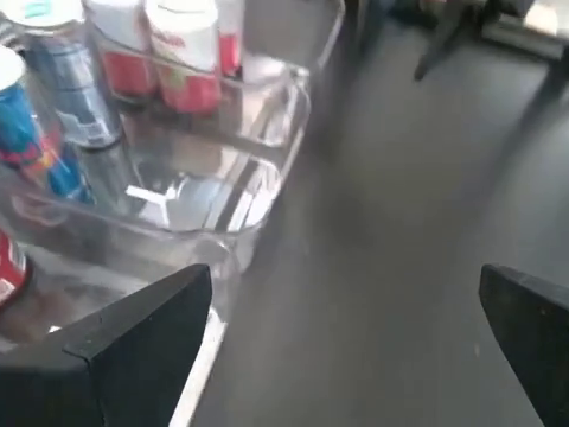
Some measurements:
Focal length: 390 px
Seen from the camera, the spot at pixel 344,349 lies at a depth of 12.5 inches.
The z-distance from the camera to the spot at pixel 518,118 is 20.0 inches.
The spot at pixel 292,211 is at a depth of 15.2 inches.
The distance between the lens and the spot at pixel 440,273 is 14.3 inches.
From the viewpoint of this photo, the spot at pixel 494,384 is 12.3 inches away.
